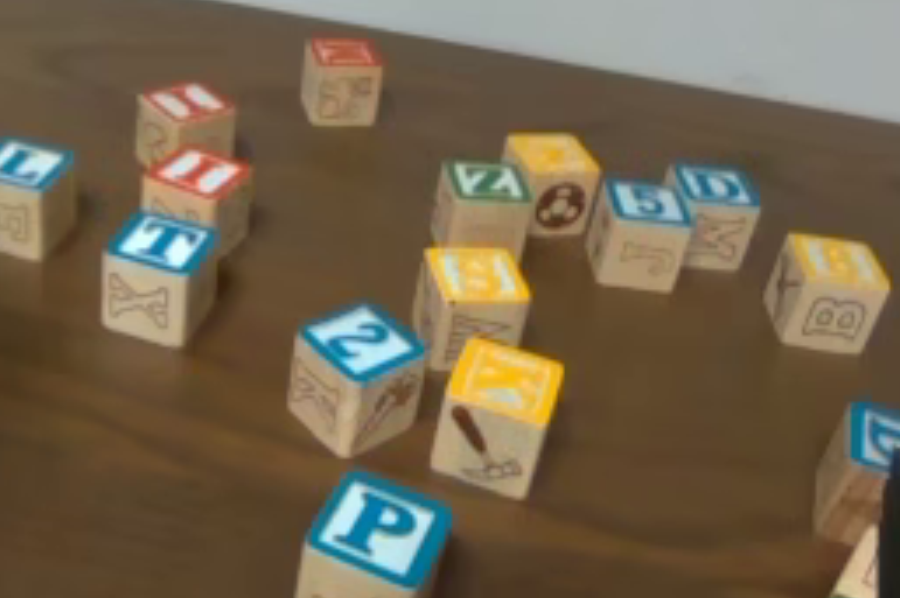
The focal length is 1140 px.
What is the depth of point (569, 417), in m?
0.367
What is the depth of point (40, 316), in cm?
38.4
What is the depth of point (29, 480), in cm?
32.2
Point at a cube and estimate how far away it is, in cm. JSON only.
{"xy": [376, 536], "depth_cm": 27.5}
